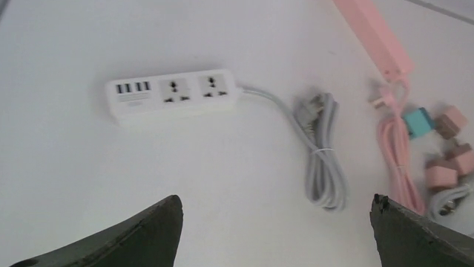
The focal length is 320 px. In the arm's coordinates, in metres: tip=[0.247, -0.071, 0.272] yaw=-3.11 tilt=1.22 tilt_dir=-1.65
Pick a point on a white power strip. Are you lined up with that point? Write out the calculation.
White power strip: at (189, 94)
Where the gripper would land if lowered straight down: (216, 243)
Error right in the picture ~ -0.047 m
Error up in the picture ~ 0.183 m
Picture right, in the arm's axes = (cos(yaw), sin(yaw)) = (cos(-3.11), sin(-3.11)) = (-1.000, -0.032)
Picture up, in the arm's axes = (-sin(yaw), cos(yaw)) = (0.032, -1.000)
Move = error right * picture right + error up * picture up = -0.047 * (-1.000, -0.032) + 0.183 * (0.032, -1.000) = (0.053, -0.181) m
New position = tip + move = (0.247, -0.071) + (0.053, -0.181) = (0.300, -0.252) m
Length of the move = sqrt(0.053**2 + (-0.181)**2) = 0.189 m
Lined up (within 0.02 m)? 0.189 >= 0.02, so no
